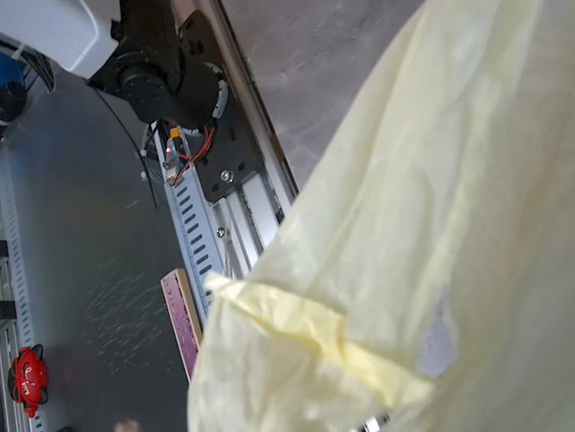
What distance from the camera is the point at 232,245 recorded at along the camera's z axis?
1.316 ft

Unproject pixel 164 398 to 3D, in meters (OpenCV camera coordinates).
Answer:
(-0.132, 0.183, 0.411)

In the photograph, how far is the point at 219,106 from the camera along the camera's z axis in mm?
415

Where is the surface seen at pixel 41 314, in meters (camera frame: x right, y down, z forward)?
(-0.372, 0.137, 0.557)

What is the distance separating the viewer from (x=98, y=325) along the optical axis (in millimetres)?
483

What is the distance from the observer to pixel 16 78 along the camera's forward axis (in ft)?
2.159

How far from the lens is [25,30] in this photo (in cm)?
25.8

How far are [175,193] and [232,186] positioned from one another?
8.2cm

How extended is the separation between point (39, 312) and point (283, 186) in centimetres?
44.0

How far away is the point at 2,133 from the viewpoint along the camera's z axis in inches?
27.46

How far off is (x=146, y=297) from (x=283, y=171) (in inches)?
8.13

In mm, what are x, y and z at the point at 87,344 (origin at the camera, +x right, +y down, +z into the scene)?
(-261, 155, 489)

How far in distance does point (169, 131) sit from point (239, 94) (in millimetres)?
90

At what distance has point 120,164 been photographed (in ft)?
1.660

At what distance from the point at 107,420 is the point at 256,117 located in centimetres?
37.0

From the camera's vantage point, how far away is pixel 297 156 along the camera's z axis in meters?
0.381

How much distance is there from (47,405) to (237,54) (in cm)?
50.1

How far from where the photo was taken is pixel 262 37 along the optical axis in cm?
42.2
